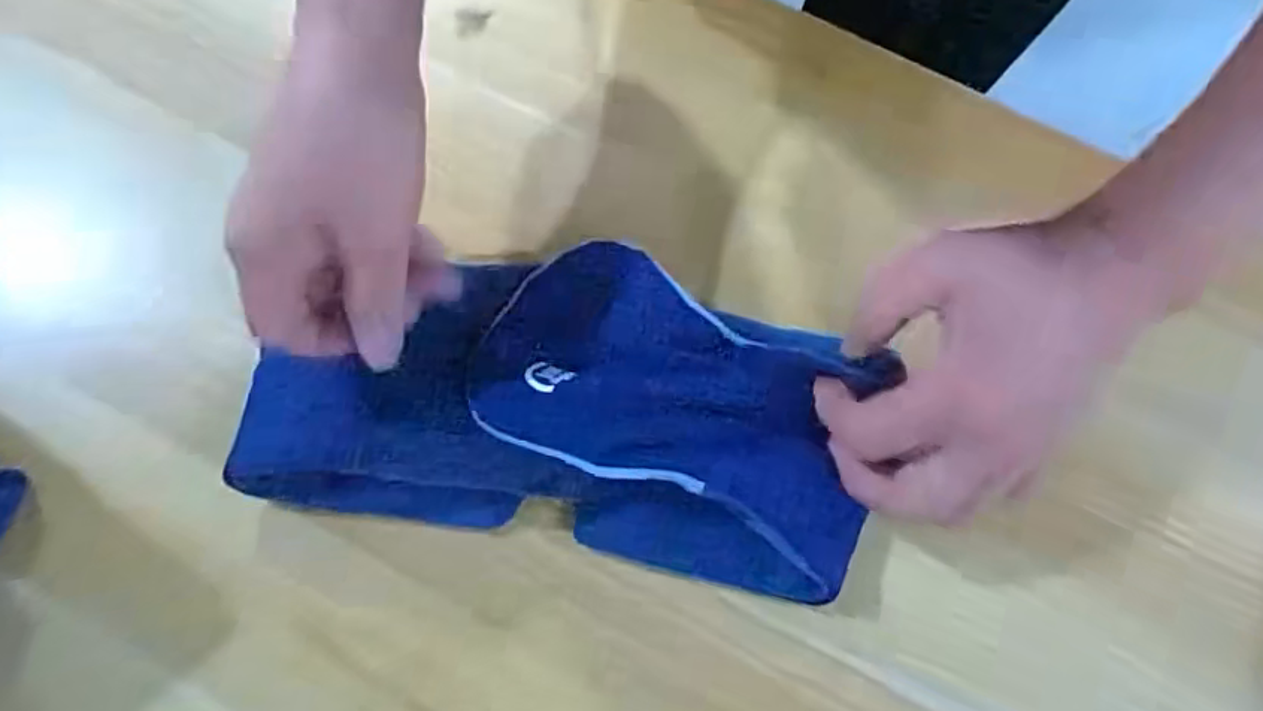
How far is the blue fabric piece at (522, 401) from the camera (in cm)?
38.2
